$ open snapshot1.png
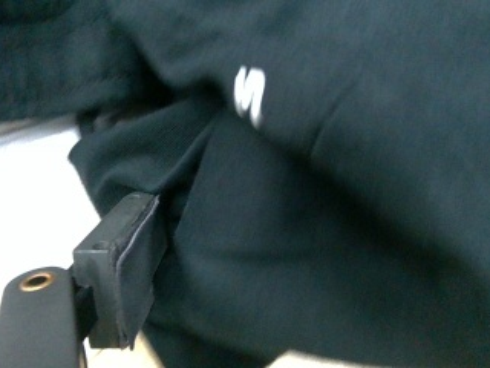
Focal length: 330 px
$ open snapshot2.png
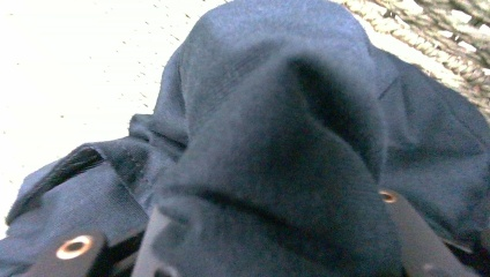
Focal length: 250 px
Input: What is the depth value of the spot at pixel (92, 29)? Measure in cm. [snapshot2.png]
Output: 15.4
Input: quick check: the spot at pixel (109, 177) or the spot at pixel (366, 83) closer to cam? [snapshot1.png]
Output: spot at pixel (366, 83)
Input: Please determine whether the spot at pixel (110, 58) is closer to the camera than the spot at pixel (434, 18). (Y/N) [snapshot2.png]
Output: N
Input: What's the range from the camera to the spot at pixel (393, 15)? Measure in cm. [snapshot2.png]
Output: 13.0
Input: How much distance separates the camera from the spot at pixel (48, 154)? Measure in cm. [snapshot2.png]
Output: 15.1
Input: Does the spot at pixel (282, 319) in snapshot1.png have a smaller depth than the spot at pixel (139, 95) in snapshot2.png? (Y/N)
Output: Y
